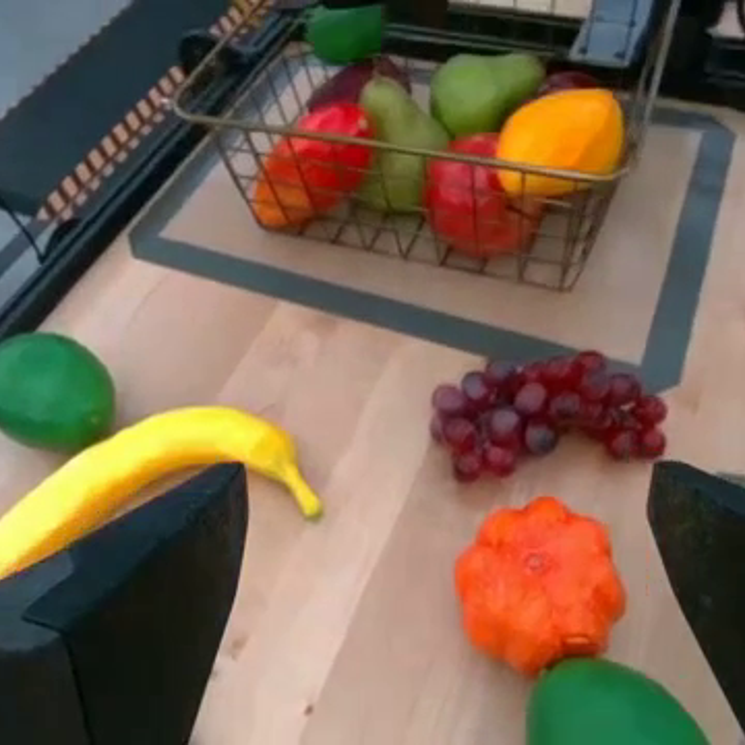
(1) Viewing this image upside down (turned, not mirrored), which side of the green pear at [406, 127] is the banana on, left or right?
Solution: right
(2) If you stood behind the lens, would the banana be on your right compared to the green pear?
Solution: no
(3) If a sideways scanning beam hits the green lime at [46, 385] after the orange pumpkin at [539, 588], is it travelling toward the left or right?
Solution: left
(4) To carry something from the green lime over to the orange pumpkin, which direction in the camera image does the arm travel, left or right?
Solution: right
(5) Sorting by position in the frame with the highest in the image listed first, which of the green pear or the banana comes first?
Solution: the green pear
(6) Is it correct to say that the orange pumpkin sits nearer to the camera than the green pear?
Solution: yes
